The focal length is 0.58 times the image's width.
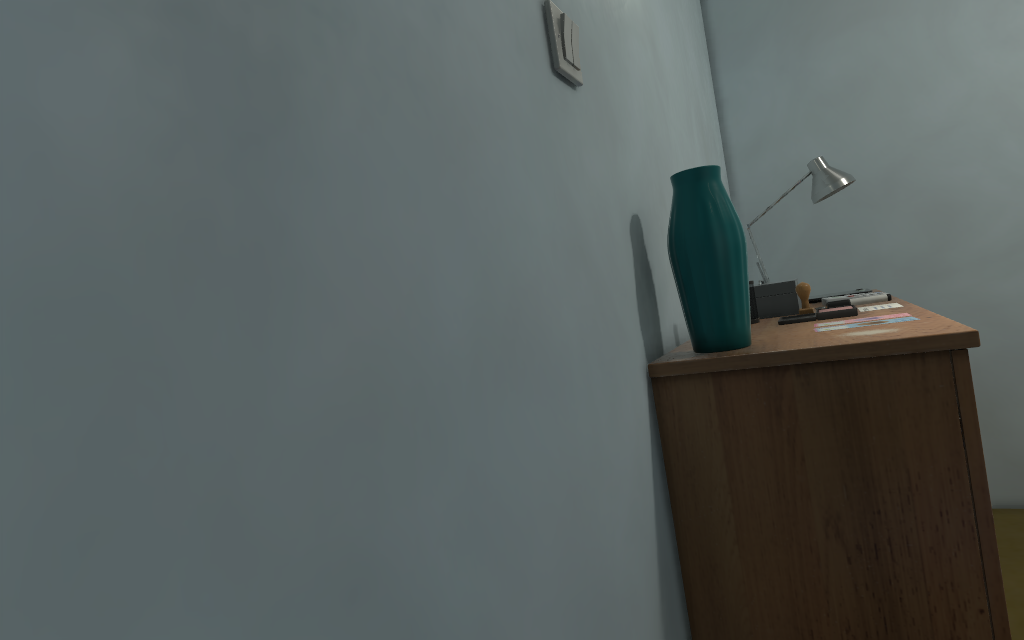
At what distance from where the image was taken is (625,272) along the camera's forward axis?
91.6cm

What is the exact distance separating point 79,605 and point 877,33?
2.591 metres

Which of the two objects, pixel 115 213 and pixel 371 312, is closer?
pixel 115 213

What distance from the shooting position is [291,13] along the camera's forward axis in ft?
1.182

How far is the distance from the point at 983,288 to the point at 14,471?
2.518 metres

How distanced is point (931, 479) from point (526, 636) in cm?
61.6

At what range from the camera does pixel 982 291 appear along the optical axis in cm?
202.4

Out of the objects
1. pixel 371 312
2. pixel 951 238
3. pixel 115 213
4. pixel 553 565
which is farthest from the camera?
pixel 951 238

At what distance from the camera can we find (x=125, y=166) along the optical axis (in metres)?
0.259

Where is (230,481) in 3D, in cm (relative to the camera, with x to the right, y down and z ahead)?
(-13.1, 7.5, 28.3)

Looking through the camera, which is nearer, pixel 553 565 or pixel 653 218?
pixel 553 565

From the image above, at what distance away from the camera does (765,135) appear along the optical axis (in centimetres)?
227.7

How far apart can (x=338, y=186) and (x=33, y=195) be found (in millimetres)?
169

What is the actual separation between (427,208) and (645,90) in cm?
91.4

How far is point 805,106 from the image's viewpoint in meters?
2.211

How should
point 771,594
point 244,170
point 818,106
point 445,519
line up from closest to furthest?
point 244,170 < point 445,519 < point 771,594 < point 818,106

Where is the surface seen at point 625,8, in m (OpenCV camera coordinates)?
(0.217, -0.596, 1.164)

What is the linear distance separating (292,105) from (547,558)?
0.432 meters

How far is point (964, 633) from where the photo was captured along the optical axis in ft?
2.611

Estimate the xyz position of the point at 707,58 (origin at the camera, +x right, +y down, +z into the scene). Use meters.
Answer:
(0.741, -0.991, 2.303)

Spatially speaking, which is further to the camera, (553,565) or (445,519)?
(553,565)

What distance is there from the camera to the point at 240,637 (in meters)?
0.277

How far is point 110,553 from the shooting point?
0.766 feet
